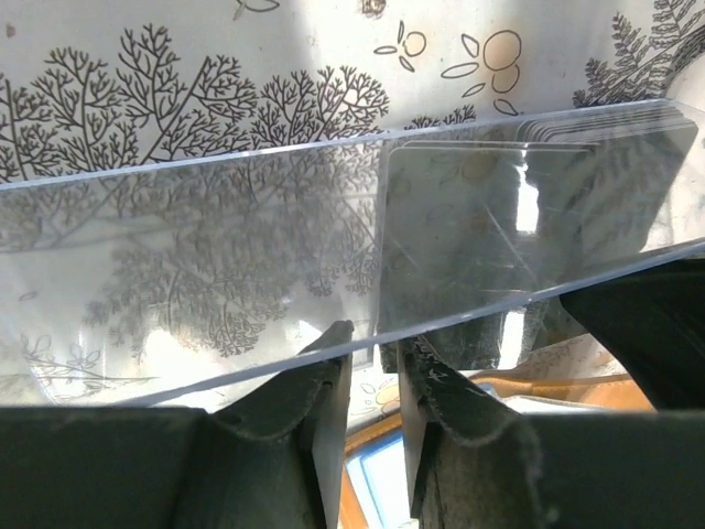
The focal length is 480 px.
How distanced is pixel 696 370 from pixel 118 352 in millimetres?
149

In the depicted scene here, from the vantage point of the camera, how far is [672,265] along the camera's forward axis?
0.373 feet

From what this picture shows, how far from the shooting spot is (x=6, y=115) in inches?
3.54

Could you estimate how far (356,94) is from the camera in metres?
0.110

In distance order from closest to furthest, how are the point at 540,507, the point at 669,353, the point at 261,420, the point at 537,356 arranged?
the point at 540,507, the point at 261,420, the point at 669,353, the point at 537,356

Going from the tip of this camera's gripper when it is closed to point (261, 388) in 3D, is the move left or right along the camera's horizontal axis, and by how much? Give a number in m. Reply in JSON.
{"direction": "left", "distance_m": 0.024}

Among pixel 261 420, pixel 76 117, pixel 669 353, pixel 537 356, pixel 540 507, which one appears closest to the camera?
pixel 540 507

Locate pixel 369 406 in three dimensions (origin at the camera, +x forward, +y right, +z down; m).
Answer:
(0.192, 0.007, 0.058)

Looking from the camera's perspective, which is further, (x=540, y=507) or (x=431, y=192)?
(x=431, y=192)

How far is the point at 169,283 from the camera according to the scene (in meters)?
0.123

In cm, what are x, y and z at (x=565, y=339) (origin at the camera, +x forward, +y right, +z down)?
(19.2, 8.9, 3.1)

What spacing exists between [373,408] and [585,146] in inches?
4.97

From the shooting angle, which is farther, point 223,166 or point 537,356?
point 537,356

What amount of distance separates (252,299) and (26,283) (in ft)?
0.171

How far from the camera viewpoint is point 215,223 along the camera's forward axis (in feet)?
0.385

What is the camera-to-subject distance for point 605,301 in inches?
5.20

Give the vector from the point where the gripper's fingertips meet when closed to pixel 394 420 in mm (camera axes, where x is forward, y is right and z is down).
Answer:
(52, 12, 46)

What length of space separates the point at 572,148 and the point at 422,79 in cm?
4.7

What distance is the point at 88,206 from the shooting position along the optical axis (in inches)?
4.10

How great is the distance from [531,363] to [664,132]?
105mm

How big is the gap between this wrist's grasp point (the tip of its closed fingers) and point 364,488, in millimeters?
110

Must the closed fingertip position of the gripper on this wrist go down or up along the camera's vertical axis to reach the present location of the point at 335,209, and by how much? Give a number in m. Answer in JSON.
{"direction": "up", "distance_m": 0.035}

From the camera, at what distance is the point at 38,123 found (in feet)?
0.303

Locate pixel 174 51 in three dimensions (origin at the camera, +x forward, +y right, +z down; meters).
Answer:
(0.092, -0.034, -0.041)

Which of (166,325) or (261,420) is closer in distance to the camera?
(261,420)

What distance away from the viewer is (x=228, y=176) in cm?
11.1

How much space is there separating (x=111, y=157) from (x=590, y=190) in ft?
0.364
